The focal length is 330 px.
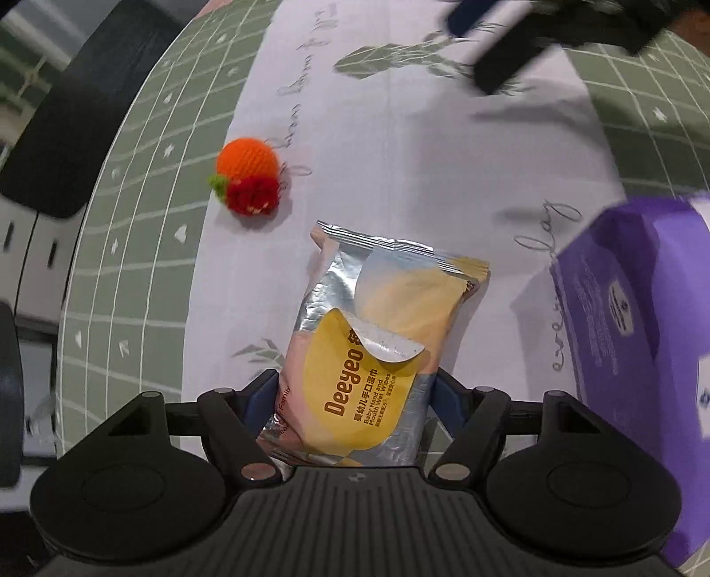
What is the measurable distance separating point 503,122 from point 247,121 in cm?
18.8

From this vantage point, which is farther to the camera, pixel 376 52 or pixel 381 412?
pixel 376 52

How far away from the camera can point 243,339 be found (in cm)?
18.0

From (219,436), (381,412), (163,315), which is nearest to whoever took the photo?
(219,436)

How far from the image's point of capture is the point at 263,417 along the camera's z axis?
0.12 meters

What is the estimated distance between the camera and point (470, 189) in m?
0.17

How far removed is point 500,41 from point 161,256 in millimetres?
247

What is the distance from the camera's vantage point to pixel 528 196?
0.16 m

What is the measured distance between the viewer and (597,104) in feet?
0.51

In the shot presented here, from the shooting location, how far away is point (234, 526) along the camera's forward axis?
0.139ft

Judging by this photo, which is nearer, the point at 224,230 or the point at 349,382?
the point at 349,382

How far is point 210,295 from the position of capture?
0.19 m

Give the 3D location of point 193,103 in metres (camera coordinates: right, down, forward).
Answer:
(-0.163, -0.193, 0.261)

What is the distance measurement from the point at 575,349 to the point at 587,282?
36mm

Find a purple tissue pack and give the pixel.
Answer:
(643, 346)

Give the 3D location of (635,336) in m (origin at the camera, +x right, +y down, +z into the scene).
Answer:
(0.098, 0.014, 0.086)

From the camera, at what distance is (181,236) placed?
8.42 inches

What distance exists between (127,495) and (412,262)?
0.13m
